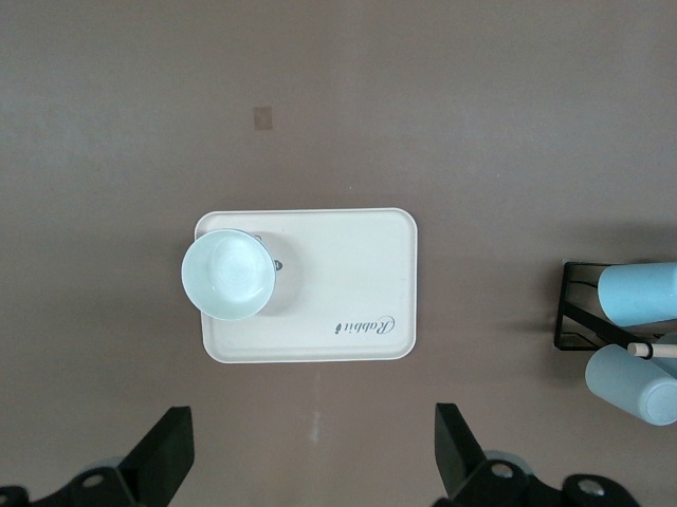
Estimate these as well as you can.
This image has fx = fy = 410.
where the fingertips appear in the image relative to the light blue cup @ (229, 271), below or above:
below
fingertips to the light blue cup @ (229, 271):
42.7 cm
